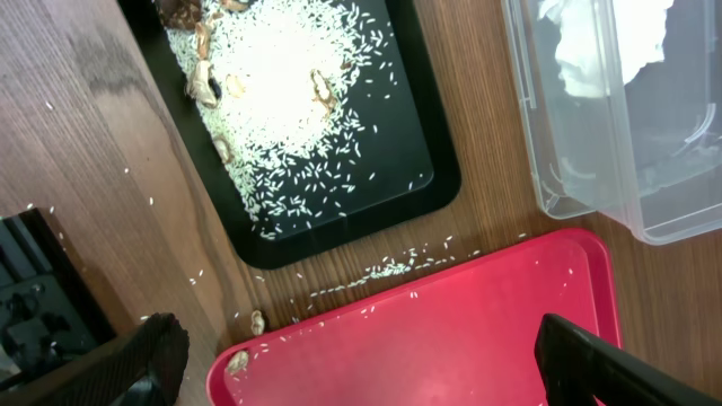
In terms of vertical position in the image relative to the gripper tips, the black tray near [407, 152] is further up.
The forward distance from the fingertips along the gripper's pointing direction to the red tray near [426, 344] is 20.1 cm.
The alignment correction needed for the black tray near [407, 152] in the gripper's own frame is 4.0 cm to the right and 2.8 cm down.
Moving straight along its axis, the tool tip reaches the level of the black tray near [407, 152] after 23.5 cm.
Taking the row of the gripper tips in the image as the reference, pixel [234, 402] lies below it.
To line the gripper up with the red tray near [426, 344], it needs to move 6.7 cm to the right.
